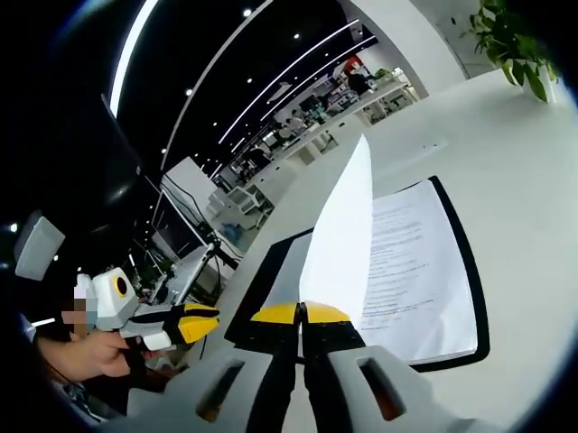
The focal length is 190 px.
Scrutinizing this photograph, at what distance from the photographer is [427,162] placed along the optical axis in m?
0.336

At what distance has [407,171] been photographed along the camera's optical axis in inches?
14.64

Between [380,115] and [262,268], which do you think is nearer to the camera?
[262,268]

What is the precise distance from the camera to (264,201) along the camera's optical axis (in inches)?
133.12

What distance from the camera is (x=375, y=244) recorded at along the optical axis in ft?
0.915

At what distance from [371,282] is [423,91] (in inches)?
112.90

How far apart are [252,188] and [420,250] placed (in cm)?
335.7

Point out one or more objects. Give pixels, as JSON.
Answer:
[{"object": "sheet", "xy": [343, 234]}]

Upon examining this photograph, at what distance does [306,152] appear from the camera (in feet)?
10.598

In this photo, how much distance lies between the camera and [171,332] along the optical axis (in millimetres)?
152

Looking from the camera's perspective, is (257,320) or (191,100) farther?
(191,100)

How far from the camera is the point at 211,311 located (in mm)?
207

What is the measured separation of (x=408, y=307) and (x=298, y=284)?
0.724 ft

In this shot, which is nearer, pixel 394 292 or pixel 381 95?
pixel 394 292

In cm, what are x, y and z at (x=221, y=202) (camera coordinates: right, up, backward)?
(-153.7, 37.0, -368.0)

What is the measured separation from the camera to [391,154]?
48.7 centimetres

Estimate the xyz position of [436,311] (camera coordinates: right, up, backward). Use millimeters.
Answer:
(141, -92, -138)

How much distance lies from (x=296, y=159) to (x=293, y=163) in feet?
0.511
